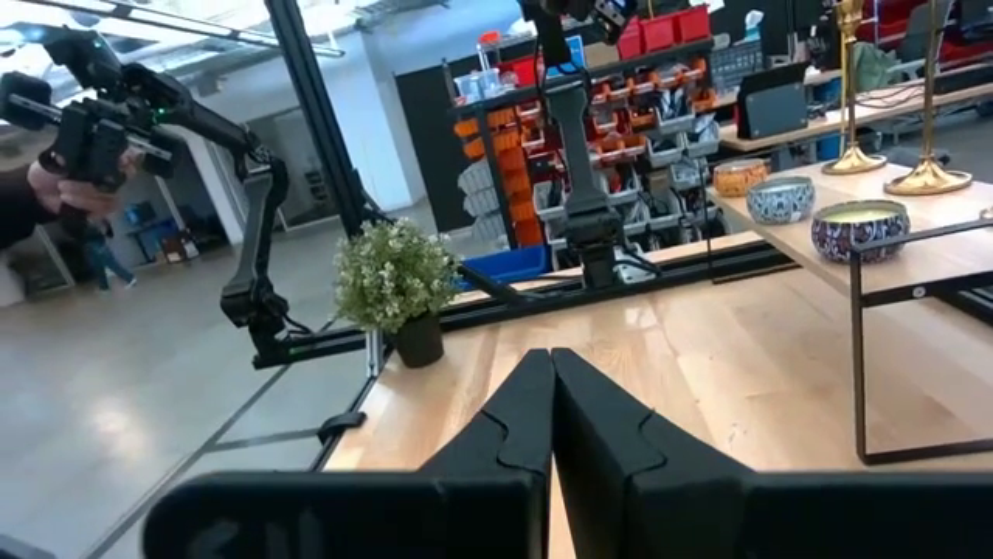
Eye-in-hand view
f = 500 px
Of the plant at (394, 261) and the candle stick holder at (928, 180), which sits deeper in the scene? The plant.
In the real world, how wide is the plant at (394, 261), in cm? ~15.8 cm.
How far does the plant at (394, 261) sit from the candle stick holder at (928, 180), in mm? ~591 mm.
